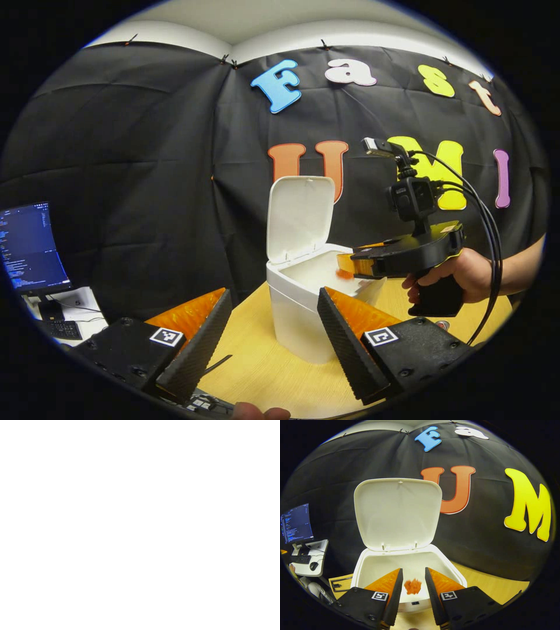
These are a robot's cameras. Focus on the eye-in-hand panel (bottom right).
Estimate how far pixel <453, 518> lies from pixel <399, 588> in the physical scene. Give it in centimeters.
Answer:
42.4 cm.
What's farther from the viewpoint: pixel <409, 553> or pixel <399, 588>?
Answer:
Pixel <409, 553>.
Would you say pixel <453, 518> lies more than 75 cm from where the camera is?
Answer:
No.
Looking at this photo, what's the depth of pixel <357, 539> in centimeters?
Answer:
77.9 cm.
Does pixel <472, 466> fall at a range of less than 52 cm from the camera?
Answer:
Yes.
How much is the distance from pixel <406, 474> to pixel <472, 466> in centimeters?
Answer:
44.0 cm.
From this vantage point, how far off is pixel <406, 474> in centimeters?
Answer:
56.5 cm.
